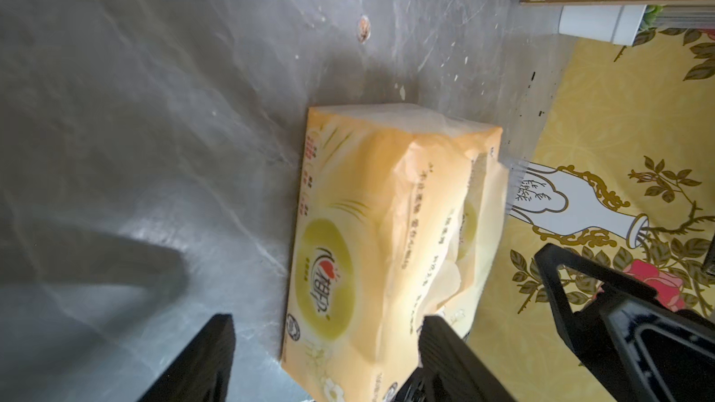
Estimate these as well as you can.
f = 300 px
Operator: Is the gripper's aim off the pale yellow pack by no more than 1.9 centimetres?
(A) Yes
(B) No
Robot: (B)
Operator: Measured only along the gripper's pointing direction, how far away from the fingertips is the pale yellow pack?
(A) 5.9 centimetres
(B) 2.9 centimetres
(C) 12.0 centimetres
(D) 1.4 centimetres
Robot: (D)
